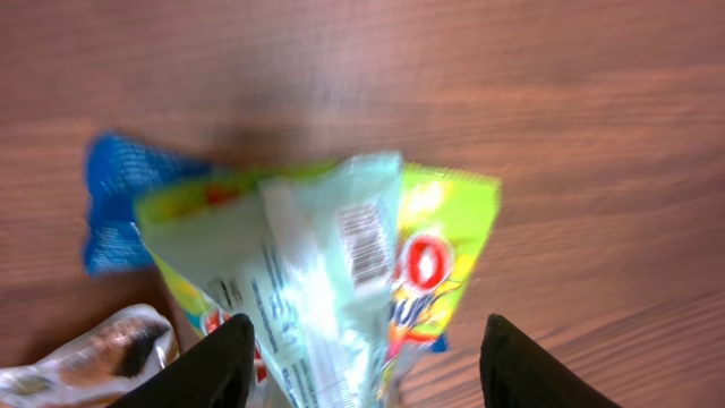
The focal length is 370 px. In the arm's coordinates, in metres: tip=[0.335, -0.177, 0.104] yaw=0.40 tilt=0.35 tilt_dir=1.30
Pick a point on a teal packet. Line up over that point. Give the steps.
Teal packet: pixel (286, 253)
Spot straight below the gripper: (344, 298)
Offset right in the image: about -0.018 m
Offset up in the image: about 0.015 m
Image right, in the arm's axes = (cos(yaw), sin(yaw)) = (cos(0.40), sin(0.40)) = (0.921, 0.389)
Image up, in the arm's axes = (-sin(yaw), cos(yaw)) = (-0.389, 0.921)
Move = offset right * image right + offset up * image up = -0.018 * (0.921, 0.389) + 0.015 * (-0.389, 0.921) = (-0.022, 0.007) m
New position = tip + move = (0.335, -0.177) + (-0.022, 0.007) = (0.313, -0.170) m
Distance to move = sqrt((-0.022)^2 + 0.007^2) = 0.023 m
Lined up already (within 0.02 m)? 0.023 >= 0.02, so no
